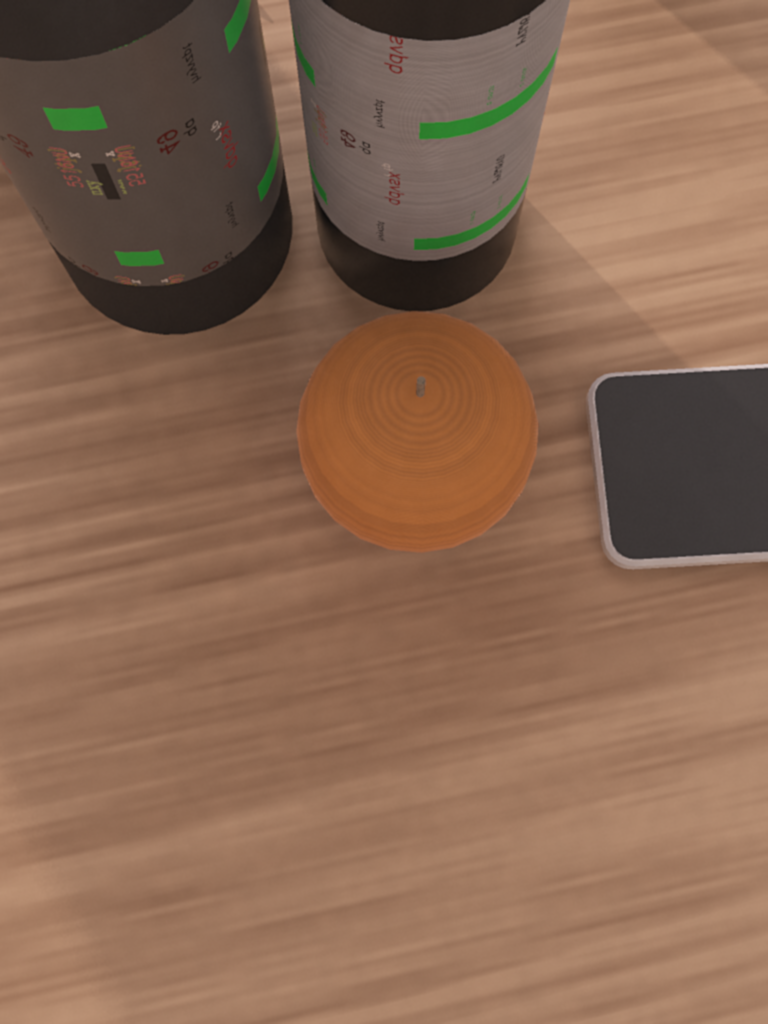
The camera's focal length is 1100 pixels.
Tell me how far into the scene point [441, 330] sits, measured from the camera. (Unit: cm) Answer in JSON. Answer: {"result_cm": 33.4}
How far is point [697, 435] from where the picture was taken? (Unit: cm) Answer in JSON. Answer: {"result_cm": 38.5}
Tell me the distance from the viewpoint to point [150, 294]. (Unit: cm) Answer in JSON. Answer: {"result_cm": 37.2}
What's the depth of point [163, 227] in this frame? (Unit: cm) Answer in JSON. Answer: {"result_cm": 33.2}
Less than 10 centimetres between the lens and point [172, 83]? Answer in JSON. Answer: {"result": false}
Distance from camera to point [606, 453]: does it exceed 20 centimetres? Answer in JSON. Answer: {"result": true}
